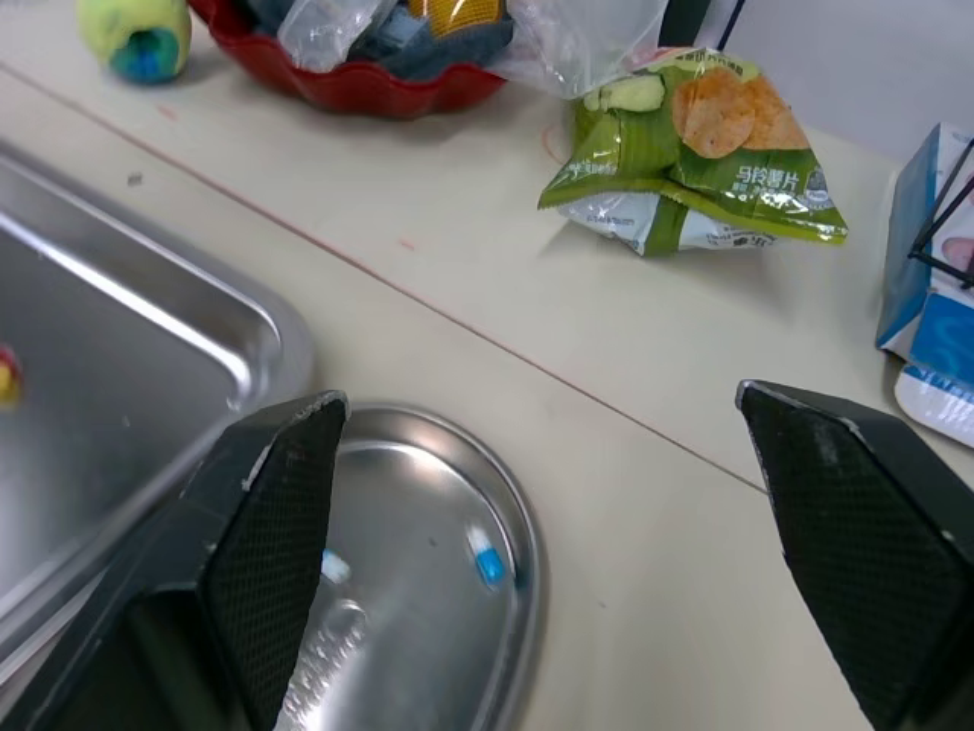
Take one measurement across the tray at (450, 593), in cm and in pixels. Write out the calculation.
Actual size ≈ 6.6 cm
Endpoints: (351, 570), (540, 614)
Size in pixels = √((540 − 351)² + (614 − 570)²) = 194 px
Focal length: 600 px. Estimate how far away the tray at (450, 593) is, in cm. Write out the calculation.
Depth = focal length × actual size ÷ size in pixels = 600 × 6.6 ÷ 194 = 20.4 cm
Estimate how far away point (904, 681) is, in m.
0.06
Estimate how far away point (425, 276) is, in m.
0.31
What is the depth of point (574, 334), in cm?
29.7
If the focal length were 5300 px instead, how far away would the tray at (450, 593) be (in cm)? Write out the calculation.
Depth = focal length × actual size ÷ size in pixels = 5300 × 6.6 ÷ 194 = 180.3 cm
